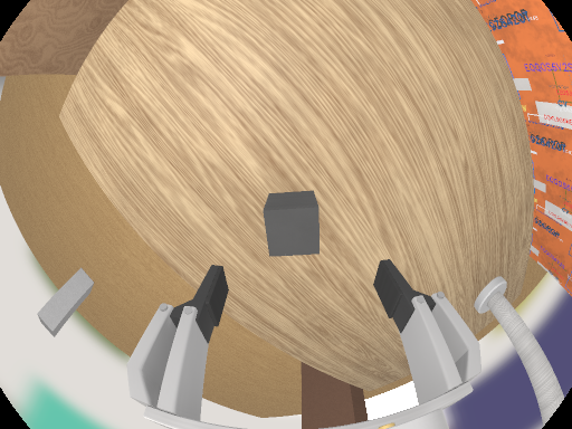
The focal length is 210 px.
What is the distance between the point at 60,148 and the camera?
100.8cm

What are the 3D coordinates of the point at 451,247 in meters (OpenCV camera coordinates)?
(0.230, 0.046, 0.221)

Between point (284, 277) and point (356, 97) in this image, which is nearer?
point (356, 97)

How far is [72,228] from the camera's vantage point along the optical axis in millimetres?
1345

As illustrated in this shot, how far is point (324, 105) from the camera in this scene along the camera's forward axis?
0.541 feet

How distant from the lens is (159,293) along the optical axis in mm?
1563

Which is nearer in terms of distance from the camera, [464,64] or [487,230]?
[464,64]

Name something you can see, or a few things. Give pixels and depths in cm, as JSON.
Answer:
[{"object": "cube", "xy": [292, 223], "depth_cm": 16.4}]

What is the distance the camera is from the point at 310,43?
14.1 centimetres

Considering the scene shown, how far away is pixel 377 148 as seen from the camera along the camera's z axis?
17.8cm

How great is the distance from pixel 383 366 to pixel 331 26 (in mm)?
610

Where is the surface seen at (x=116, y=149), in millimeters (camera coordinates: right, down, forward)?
(-201, -78, 181)

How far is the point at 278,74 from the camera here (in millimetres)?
154

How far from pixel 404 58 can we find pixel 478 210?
0.217 meters

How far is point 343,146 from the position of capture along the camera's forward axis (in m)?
0.180

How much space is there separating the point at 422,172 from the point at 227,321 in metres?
1.896

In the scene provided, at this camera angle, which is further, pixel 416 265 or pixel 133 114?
pixel 416 265

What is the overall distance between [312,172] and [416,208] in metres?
0.126
